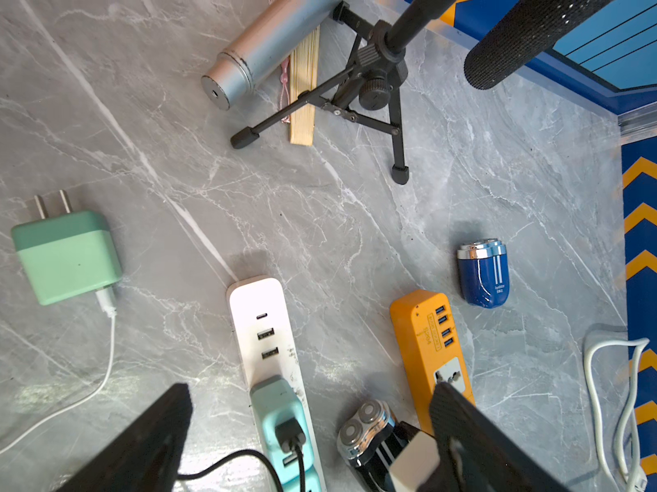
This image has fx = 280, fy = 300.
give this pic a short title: chargers and gadgets on grey marble
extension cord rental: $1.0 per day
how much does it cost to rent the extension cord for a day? $1.0
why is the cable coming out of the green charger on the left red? it's not red, it's white
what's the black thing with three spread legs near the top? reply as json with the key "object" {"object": "tripod"}
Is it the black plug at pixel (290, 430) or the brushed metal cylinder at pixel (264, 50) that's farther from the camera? brushed metal cylinder
